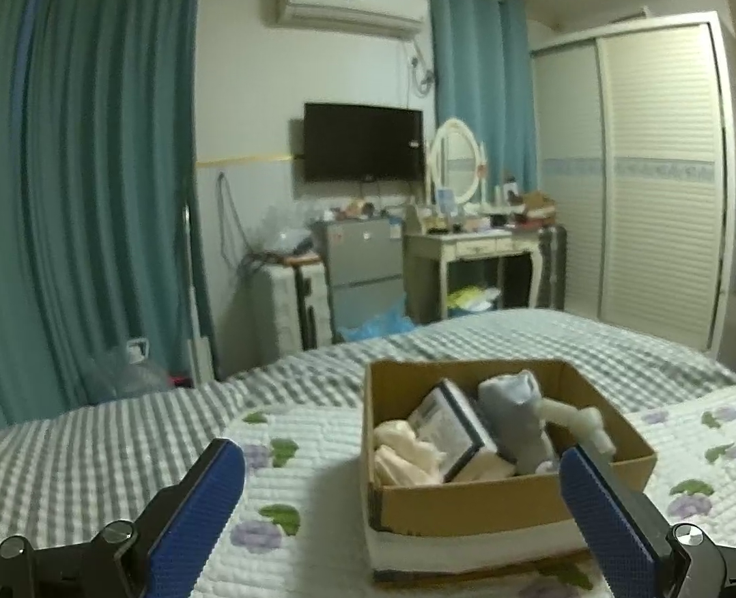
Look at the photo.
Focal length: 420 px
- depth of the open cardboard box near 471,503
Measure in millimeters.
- 232 mm
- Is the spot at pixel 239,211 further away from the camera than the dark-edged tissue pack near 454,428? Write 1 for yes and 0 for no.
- 1
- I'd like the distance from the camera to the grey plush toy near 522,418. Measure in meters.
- 0.352 m
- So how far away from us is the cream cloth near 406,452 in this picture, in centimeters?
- 30.2 cm
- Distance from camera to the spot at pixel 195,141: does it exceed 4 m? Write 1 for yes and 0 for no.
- 0
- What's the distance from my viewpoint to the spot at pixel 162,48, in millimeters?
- 1664 mm
